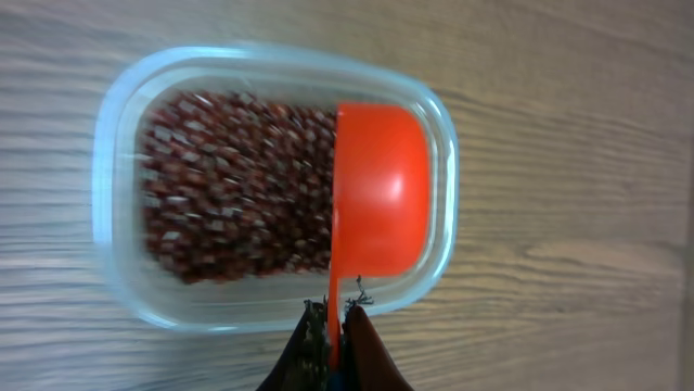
Which is closer: the point at x=643, y=141, the point at x=26, y=232? Answer: the point at x=26, y=232
I want to know how far the point at x=103, y=19 is from the camera. In millimeters, please. Answer: 182 mm
which one is more distant the point at x=58, y=64 or the point at x=123, y=268 Answer: the point at x=58, y=64
